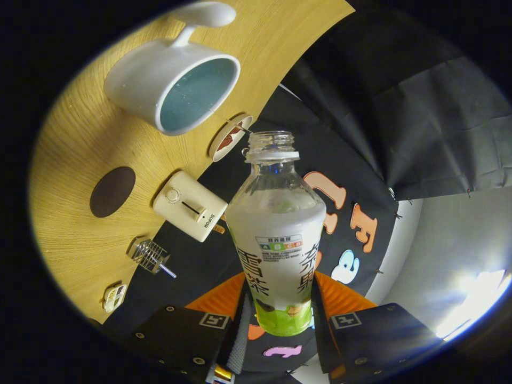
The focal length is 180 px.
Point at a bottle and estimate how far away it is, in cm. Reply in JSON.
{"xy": [276, 207], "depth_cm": 8.3}
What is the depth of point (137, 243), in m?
0.30
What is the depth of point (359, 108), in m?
0.79
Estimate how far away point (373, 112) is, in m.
0.77
